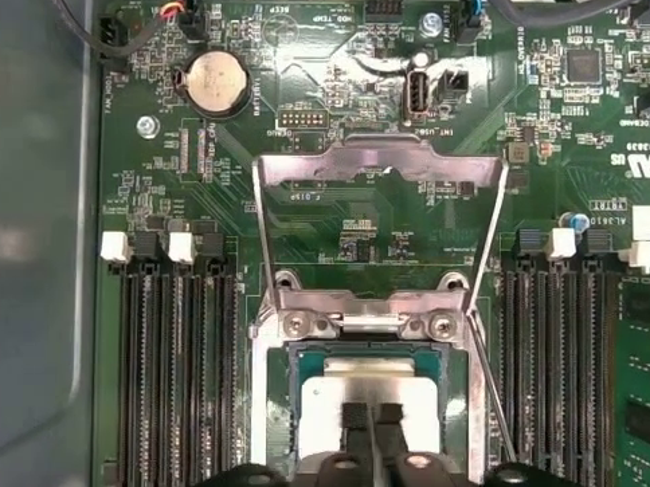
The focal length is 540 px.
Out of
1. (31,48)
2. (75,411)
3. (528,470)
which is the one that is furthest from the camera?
(75,411)

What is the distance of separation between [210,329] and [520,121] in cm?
12.4

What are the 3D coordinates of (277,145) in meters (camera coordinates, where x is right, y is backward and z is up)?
(-0.016, -0.177, 0.033)

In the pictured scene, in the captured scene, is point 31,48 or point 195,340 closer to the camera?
point 31,48

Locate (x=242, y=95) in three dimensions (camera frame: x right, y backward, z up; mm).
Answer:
(-27, -171, 48)

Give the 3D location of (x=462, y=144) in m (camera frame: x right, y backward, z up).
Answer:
(0.046, -0.175, 0.033)

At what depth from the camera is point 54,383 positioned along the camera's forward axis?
161mm

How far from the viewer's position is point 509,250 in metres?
0.17

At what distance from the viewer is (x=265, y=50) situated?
0.582 ft

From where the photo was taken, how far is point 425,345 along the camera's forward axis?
0.17m

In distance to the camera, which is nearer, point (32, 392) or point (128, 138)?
point (32, 392)

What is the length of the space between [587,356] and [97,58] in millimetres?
185

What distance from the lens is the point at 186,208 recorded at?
0.18 metres

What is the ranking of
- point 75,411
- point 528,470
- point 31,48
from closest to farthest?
1. point 528,470
2. point 31,48
3. point 75,411

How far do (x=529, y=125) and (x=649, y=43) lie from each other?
0.165ft

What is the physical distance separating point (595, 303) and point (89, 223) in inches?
6.55

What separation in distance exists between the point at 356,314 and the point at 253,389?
0.137 ft

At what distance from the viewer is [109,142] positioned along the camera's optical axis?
0.588 ft

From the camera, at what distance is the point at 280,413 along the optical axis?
0.17 metres

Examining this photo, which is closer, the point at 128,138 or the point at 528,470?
the point at 528,470

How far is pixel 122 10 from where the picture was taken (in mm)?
179

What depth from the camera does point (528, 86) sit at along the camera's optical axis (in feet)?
0.57

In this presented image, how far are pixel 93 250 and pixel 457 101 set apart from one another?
0.13 meters
